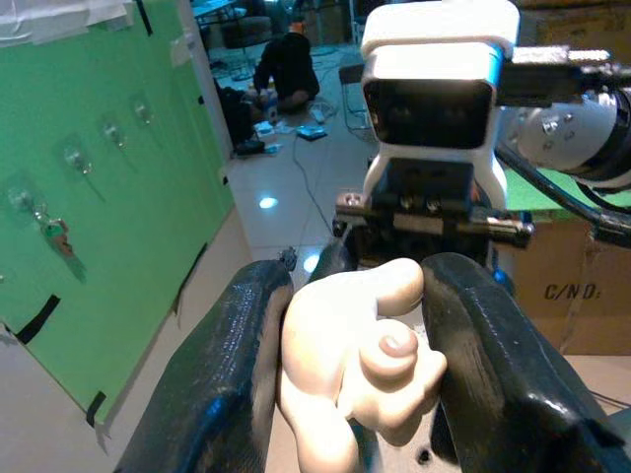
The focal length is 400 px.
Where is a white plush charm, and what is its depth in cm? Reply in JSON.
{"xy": [358, 367], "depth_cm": 7.9}
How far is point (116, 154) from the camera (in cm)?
57.3
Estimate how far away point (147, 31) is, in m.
0.655
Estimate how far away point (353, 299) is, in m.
0.091
